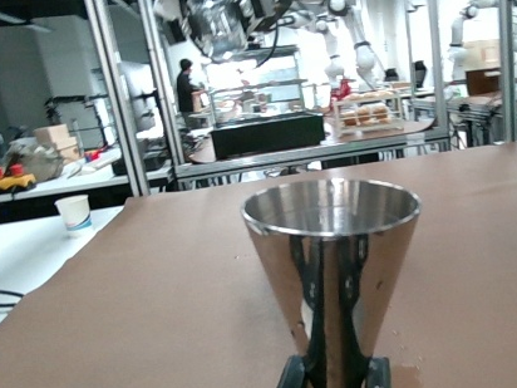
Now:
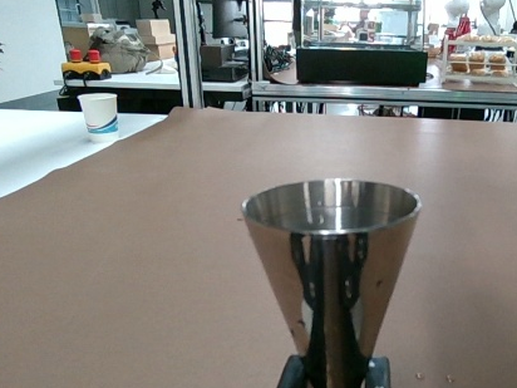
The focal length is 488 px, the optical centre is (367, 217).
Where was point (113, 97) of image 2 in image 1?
[84, 198]
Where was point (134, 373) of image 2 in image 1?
[228, 334]
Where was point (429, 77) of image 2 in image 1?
[327, 134]
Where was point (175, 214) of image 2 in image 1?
[187, 264]
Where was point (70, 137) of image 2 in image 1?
[49, 238]
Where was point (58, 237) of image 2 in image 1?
[114, 294]
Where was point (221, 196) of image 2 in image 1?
[212, 248]
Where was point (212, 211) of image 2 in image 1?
[213, 257]
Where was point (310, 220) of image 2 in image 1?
moved
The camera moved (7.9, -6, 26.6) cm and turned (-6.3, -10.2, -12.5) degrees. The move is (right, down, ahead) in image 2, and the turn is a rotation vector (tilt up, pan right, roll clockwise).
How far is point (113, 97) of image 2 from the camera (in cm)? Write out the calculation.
In image 1: (84, 198)
Lens distortion: small
Corrected for the turn = (84, 198) rotated by (6.3, 10.2, 12.5) degrees = (202, 100)
Parallax in x = 202 - 113 = 89 px
Pixels from centre = 202 - 367 = -165 px
Depth = (focal length × move right - pixels from centre × move ahead) / parallax = (488 × 7.9 - (-165) × 26.6) / 89 = (3855.2 - (-4389)) / 89 = 8244.2 / 89 = 92.6 cm
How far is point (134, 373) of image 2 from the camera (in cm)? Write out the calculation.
In image 1: (228, 334)
Lens distortion: small
Corrected for the turn = (228, 334) rotated by (6.3, 10.2, 12.5) degrees = (304, 254)
Parallax in x = 304 - 134 = 170 px
Pixels from centre = 304 - 367 = -63 px
Depth = (focal length × move right - pixels from centre × move ahead) / parallax = (488 × 7.9 - (-63) × 26.6) / 170 = (3855.2 - (-1675.8)) / 170 = 5531 / 170 = 32.5 cm
